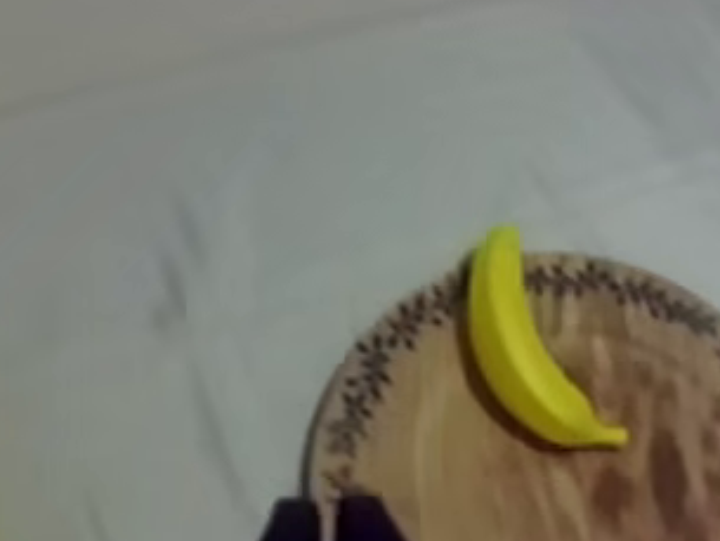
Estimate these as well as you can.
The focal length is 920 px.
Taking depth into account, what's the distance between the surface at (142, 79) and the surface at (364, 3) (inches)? 6.8 in
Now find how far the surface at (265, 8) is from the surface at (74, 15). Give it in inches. 5.4 in
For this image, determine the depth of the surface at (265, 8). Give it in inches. 24.7 in
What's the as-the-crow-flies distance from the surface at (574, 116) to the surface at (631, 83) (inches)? 2.7 in
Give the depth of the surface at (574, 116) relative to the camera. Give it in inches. 27.2 in
